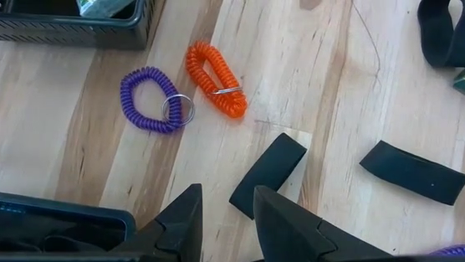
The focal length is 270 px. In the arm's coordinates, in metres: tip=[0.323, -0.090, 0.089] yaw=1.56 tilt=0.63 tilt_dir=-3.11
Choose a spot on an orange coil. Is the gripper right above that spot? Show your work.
Orange coil: pixel (215, 79)
Going straight down, the gripper lands at: (220, 213)
Offset right in the image ≈ -0.003 m
Offset up in the image ≈ 0.095 m
Image right, in the arm's axes = (cos(yaw), sin(yaw)) = (cos(1.56), sin(1.56)) = (0.011, 1.000)
Image up, in the arm's axes = (-sin(yaw), cos(yaw)) = (-1.000, 0.011)
Move = offset right × image right + offset up × image up = -0.003 × (0.011, 1.000) + 0.095 × (-1.000, 0.011) = (-0.095, -0.002) m
Target = tip + move = (0.323, -0.090) + (-0.095, -0.002) = (0.228, -0.092) m
Length of the move = √((-0.095)² + (-0.002)²) = 0.095 m
Lined up (within 0.02 m)? 0.095 ≥ 0.02, so no
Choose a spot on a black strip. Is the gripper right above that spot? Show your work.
Black strip: pixel (268, 174)
Going straight down, the gripper lands at: (220, 213)
Offset right in the image ≈ 0.031 m
Offset up in the image ≈ 0.023 m
Image right, in the arm's axes = (cos(yaw), sin(yaw)) = (cos(1.56), sin(1.56)) = (0.011, 1.000)
Image up, in the arm's axes = (-sin(yaw), cos(yaw)) = (-1.000, 0.011)
Move = offset right × image right + offset up × image up = 0.031 × (0.011, 1.000) + 0.023 × (-1.000, 0.011) = (-0.023, 0.031) m
Target = tip + move = (0.323, -0.090) + (-0.023, 0.031) = (0.300, -0.059) m
Length of the move = √((-0.023)² + 0.031²) = 0.039 m
Lined up (within 0.02 m)? 0.039 ≥ 0.02, so no
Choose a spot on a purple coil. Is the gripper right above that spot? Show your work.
Purple coil: pixel (151, 100)
Going straight down, the gripper lands at: (220, 213)
Offset right in the image ≈ -0.050 m
Offset up in the image ≈ 0.081 m
Image right, in the arm's axes = (cos(yaw), sin(yaw)) = (cos(1.56), sin(1.56)) = (0.011, 1.000)
Image up, in the arm's axes = (-sin(yaw), cos(yaw)) = (-1.000, 0.011)
Move = offset right × image right + offset up × image up = -0.050 × (0.011, 1.000) + 0.081 × (-1.000, 0.011) = (-0.082, -0.049) m
Target = tip + move = (0.323, -0.090) + (-0.082, -0.049) = (0.241, -0.139) m
Length of the move = √((-0.082)² + (-0.049)²) = 0.096 m
Lined up (within 0.02 m)? 0.096 ≥ 0.02, so no
